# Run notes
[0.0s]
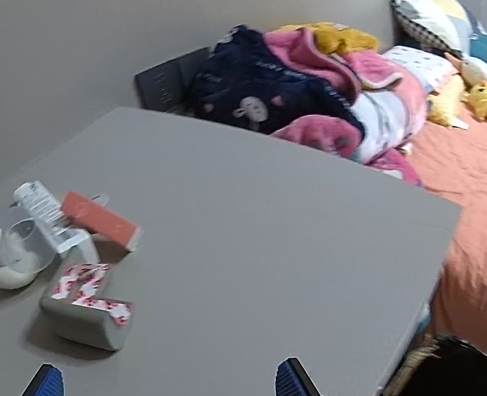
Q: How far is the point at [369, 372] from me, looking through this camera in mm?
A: around 172mm
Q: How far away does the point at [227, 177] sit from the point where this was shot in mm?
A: around 332mm
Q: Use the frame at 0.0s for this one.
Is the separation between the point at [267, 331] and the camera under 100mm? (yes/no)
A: no
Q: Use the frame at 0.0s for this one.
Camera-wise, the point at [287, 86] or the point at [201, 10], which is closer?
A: the point at [287, 86]
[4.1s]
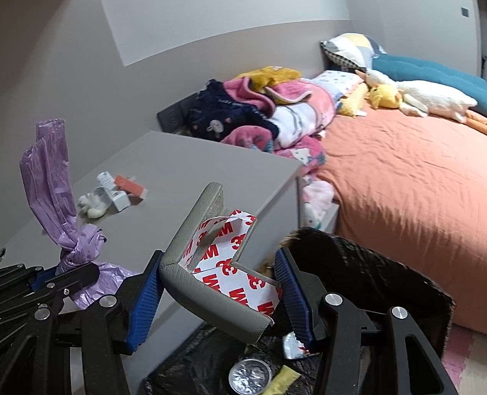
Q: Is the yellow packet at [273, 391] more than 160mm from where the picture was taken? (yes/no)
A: yes
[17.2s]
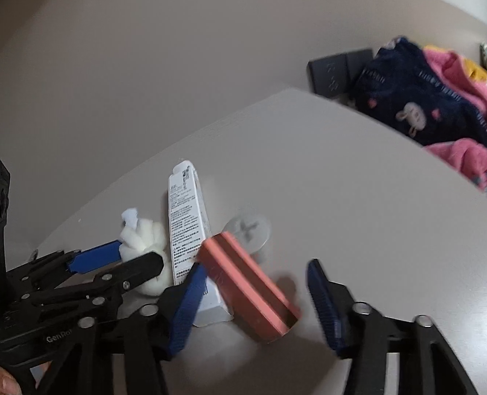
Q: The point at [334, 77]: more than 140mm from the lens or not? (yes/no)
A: yes
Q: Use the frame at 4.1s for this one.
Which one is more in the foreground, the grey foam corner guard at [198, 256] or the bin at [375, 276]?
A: the grey foam corner guard
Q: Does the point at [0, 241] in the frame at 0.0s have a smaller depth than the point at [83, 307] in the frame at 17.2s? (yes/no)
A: no
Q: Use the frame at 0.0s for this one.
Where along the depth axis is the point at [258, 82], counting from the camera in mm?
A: around 543mm
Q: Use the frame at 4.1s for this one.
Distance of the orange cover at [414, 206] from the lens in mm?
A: around 605mm
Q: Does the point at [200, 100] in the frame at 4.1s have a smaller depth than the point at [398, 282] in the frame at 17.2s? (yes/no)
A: no
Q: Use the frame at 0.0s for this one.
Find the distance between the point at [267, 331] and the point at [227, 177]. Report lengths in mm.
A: around 166mm
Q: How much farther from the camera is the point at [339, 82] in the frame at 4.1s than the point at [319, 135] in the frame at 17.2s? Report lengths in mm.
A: 976mm
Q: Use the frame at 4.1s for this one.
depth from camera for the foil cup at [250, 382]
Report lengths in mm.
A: around 351mm
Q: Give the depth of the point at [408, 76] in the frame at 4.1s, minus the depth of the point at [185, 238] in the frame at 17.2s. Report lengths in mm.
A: 984mm
